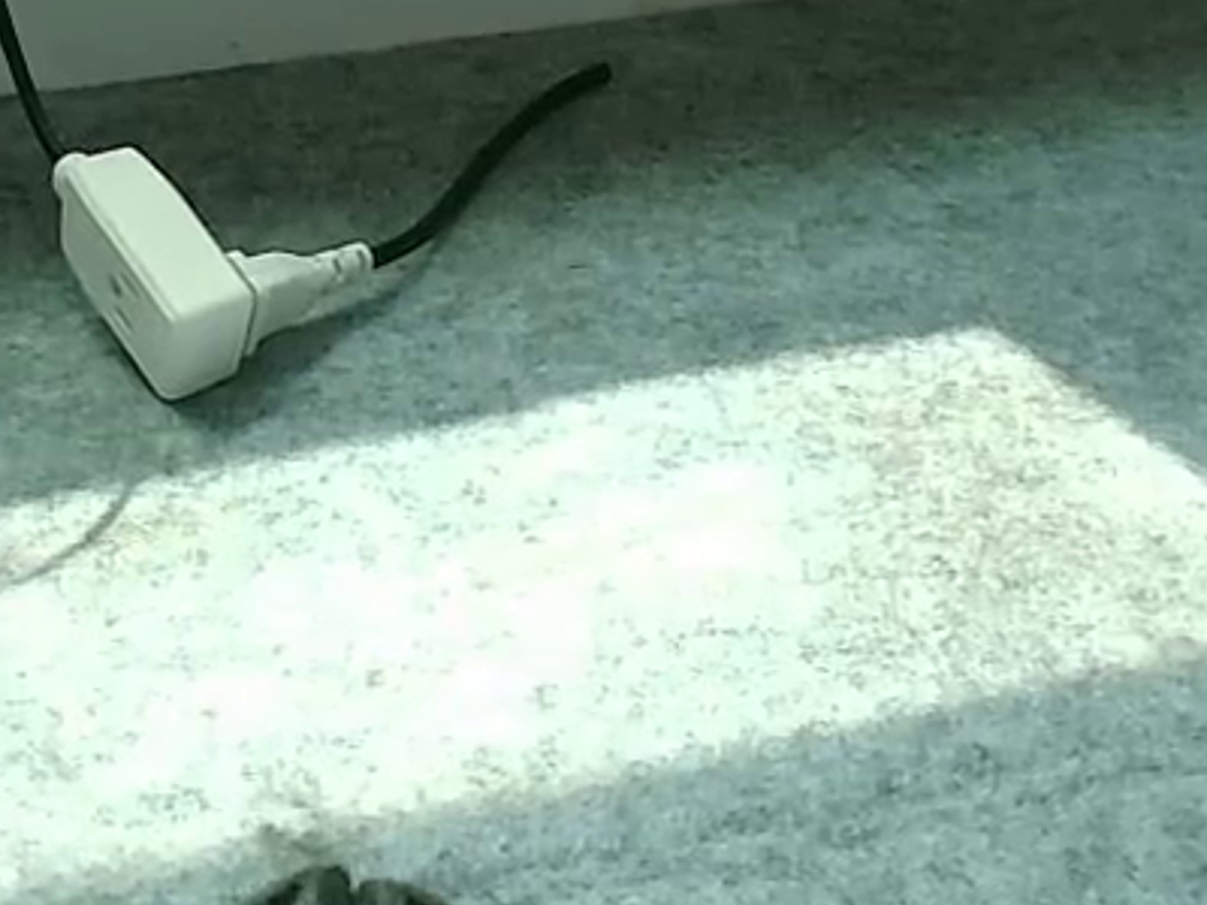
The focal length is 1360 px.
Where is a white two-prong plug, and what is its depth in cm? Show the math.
Position in the image: (185, 306)
Edge pixels: (133, 148), (272, 334)
Size in pixels = √((272 - 133)² + (334 - 148)²) = 232 px
Actual size ≈ 4.9 cm
Depth = focal length × actual size / size in pixels = 1360 × 4.9 / 232 = 28.7 cm
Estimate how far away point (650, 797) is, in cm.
23.1
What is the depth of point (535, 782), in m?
0.233
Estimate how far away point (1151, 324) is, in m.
0.322
